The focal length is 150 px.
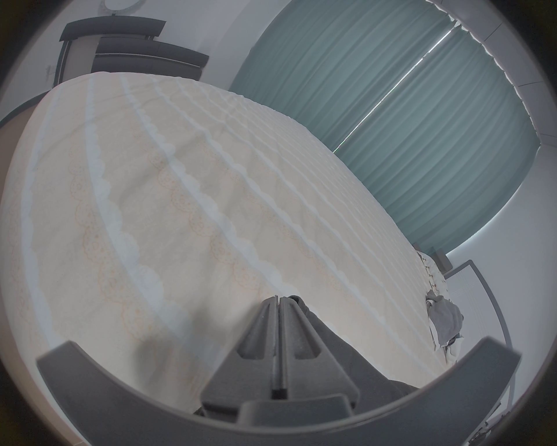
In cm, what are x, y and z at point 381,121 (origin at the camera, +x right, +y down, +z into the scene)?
(94.4, -93.1, 104.9)

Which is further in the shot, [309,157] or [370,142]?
[370,142]

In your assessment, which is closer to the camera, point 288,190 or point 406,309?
point 288,190

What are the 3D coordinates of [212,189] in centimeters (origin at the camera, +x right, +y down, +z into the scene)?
(-6.7, -3.4, 14.4)

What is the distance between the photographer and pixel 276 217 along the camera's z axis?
0.18m

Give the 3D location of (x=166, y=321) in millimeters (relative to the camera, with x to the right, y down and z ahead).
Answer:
(-64, 57, 65)

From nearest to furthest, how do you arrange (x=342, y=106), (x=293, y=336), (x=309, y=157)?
1. (x=293, y=336)
2. (x=309, y=157)
3. (x=342, y=106)

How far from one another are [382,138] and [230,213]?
1604 mm

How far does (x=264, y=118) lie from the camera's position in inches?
18.83

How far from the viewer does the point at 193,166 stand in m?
0.14

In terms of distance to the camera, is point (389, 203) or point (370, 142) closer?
point (370, 142)

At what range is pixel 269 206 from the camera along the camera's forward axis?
0.18 meters

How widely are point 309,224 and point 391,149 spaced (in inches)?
59.79

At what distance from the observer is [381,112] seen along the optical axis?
1.01 metres

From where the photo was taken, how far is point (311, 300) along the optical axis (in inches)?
5.33

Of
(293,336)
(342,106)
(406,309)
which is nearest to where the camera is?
(293,336)

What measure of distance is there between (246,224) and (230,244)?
0.100 feet

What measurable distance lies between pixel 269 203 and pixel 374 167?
151.9 centimetres

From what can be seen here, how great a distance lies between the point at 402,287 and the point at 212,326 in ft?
1.51

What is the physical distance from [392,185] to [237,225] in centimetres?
163.4

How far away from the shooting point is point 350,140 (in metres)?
1.26

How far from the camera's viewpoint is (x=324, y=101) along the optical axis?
119.8 cm

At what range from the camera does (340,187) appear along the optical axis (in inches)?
18.57
